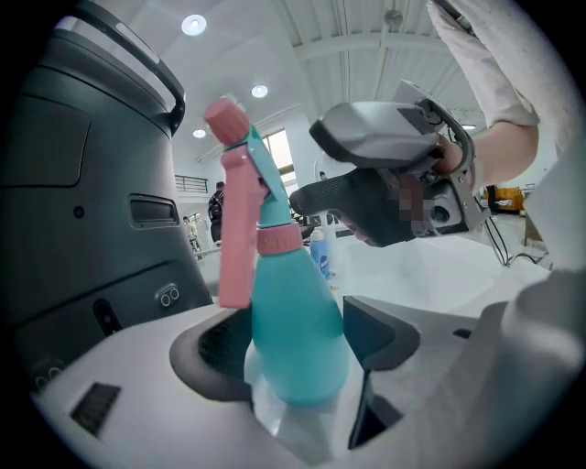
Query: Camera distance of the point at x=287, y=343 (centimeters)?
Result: Maybe 8.3 cm.
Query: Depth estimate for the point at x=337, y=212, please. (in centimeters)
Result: That's 11.5 cm.
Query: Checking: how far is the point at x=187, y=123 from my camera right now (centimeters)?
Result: Its depth is about 335.1 cm.
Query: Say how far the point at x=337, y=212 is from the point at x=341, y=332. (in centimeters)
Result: Straight line: 10.2 cm.
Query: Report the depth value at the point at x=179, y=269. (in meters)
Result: It's 0.233 m away.
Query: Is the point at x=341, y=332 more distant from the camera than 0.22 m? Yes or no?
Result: No
